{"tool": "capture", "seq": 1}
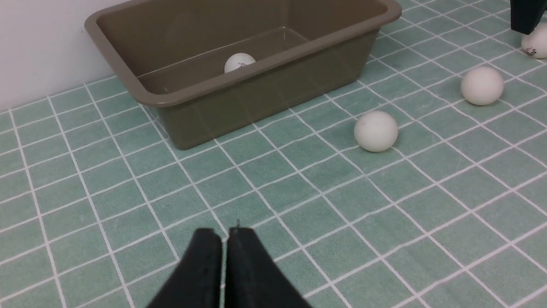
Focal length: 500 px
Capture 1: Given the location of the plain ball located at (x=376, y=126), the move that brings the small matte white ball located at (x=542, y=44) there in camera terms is 221 millimetres to the left, 97 millimetres down and 95 millimetres back.
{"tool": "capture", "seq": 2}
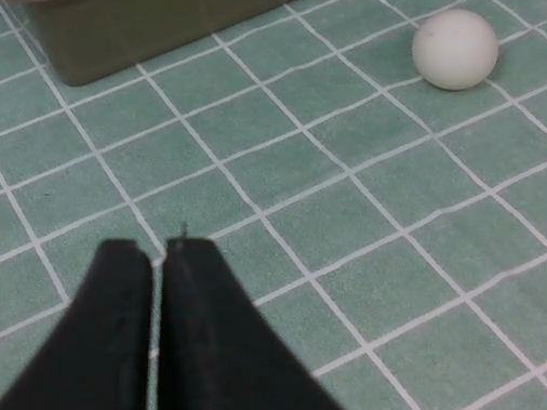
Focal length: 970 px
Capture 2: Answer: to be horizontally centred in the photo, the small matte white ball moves left.
